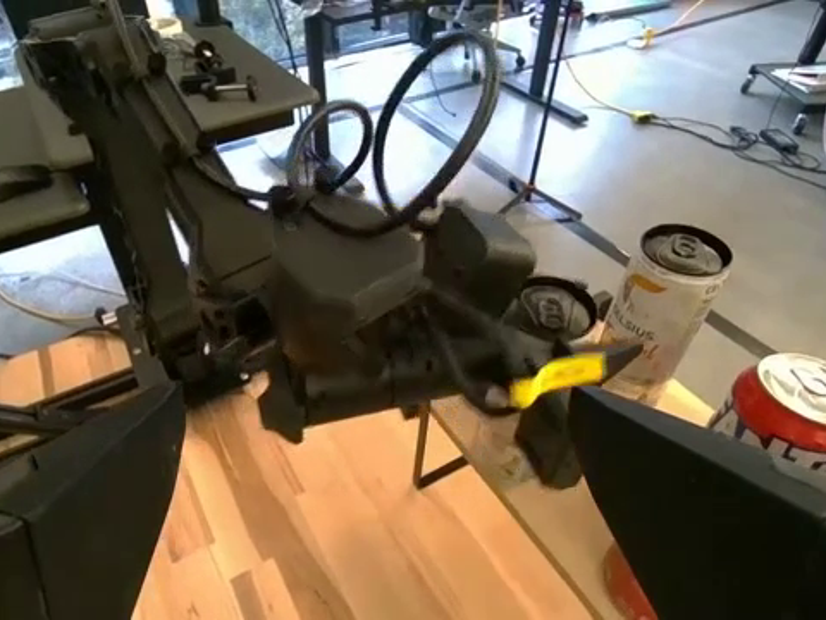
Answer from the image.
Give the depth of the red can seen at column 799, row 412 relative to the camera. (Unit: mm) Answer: 305
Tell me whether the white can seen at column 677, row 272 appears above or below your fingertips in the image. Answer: above
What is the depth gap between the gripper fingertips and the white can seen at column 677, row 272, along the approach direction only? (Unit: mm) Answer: 239
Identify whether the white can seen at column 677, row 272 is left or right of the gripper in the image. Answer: right
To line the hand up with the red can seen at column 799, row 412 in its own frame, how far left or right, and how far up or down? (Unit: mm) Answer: right: 245, down: 105
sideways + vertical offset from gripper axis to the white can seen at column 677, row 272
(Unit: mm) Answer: right: 203, down: 45
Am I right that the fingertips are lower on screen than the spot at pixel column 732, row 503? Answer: no
